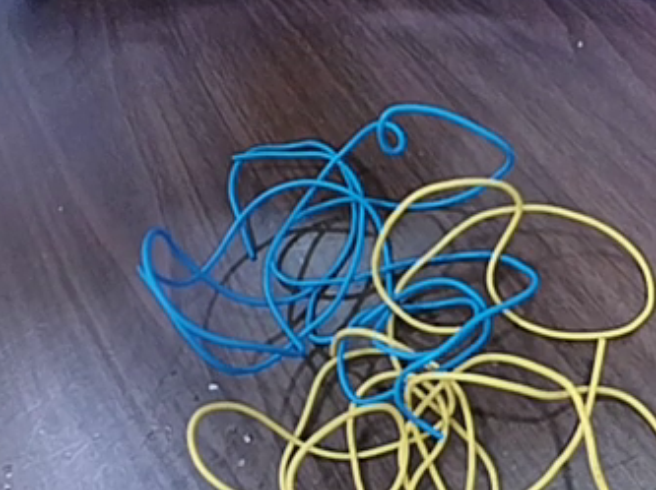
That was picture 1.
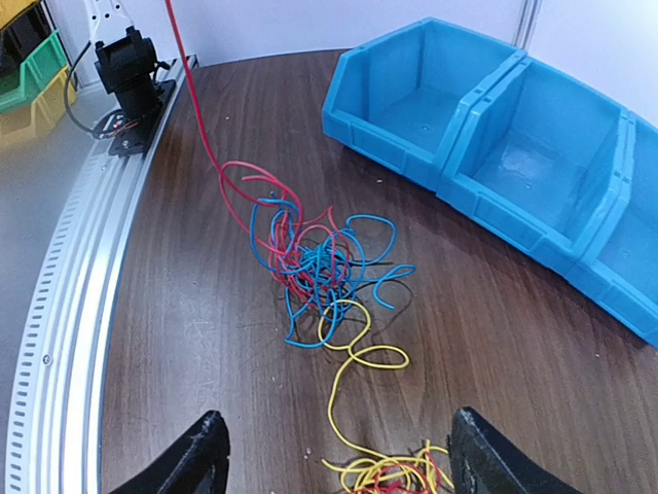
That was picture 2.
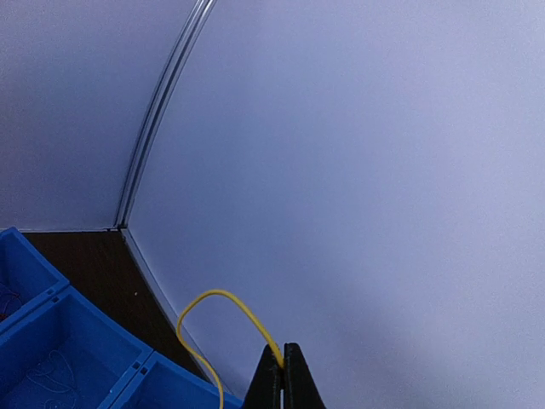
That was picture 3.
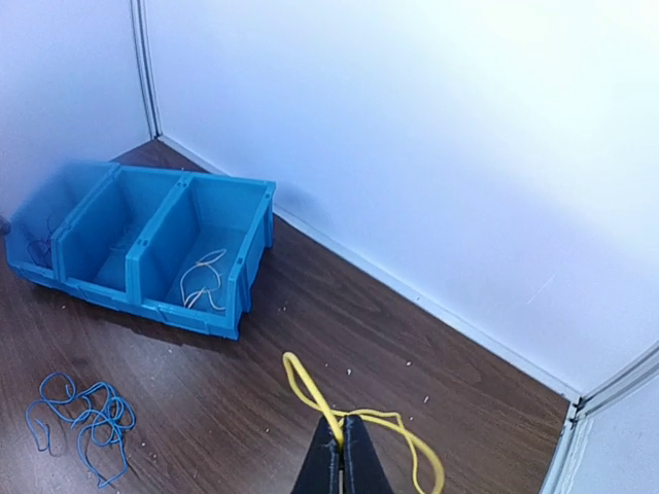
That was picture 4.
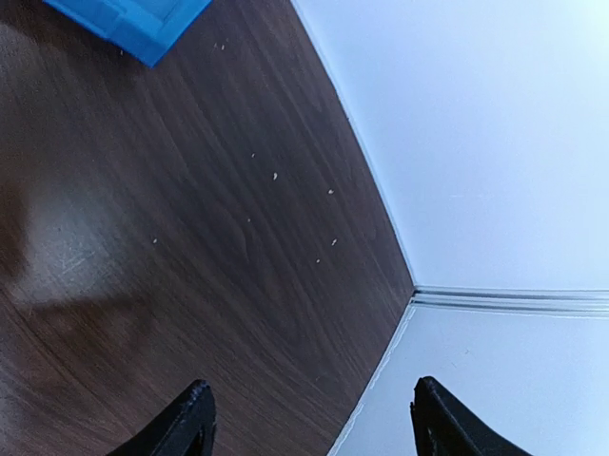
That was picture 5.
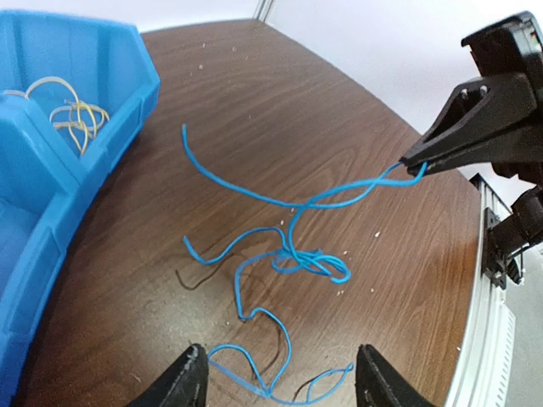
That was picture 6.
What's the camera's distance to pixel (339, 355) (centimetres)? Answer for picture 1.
~19.6cm
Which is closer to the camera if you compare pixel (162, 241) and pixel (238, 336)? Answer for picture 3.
Pixel (238, 336)
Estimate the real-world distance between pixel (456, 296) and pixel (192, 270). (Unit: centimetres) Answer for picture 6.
~33.8cm
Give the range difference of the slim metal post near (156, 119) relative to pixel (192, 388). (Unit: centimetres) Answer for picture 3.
~28.8cm
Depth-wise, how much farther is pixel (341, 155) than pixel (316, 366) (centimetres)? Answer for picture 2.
~14.0cm
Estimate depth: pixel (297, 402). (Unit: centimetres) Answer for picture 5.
~32.3cm
